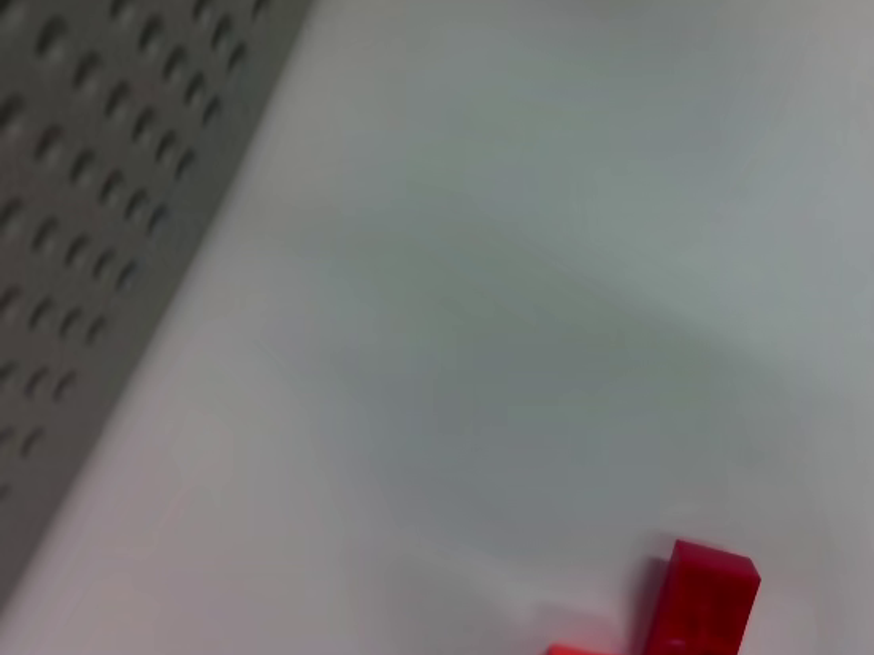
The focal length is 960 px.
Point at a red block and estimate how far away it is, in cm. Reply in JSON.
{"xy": [706, 600], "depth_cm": 18.5}
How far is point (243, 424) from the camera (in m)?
0.194
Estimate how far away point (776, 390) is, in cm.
19.9
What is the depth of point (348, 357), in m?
0.197
